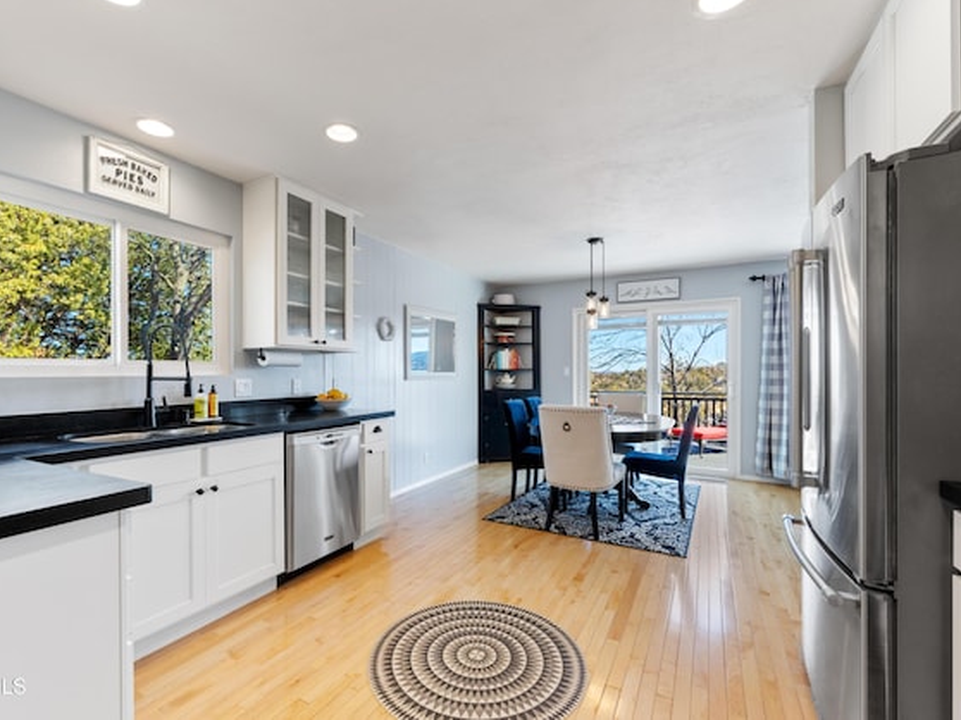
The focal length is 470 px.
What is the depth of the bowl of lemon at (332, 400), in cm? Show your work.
Edge pixels: (316, 399), (349, 399)
Actual size ~ 23.7 cm
Size in the image = 349 - 316 = 33 px
Distance = focal length * actual size / size in the image = 470 * 23.7 / 33 = 337.5 cm
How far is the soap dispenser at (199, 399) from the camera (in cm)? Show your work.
Edge pixels: (200, 383), (199, 420)
Actual size ~ 21.2 cm
Size in the image = sqrt((200 - 199)**2 + (420 - 383)**2) = 37 px
Distance = focal length * actual size / size in the image = 470 * 21.2 / 37 = 269.3 cm
